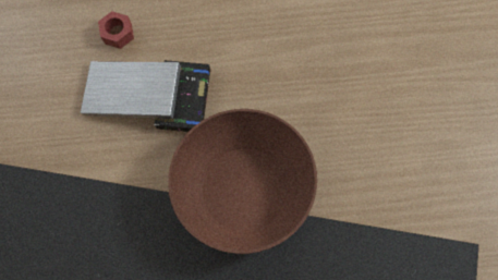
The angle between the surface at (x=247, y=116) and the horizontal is 75 deg.
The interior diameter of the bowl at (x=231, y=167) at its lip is 13.3 cm.
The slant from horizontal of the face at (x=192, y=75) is 0 deg.
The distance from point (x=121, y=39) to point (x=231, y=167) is 18.1 cm.
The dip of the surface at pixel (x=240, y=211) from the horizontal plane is 0 deg.
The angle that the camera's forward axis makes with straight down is 18 deg.
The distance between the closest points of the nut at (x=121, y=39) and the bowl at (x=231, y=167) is 14.1 cm.
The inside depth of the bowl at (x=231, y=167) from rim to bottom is 4.4 cm.
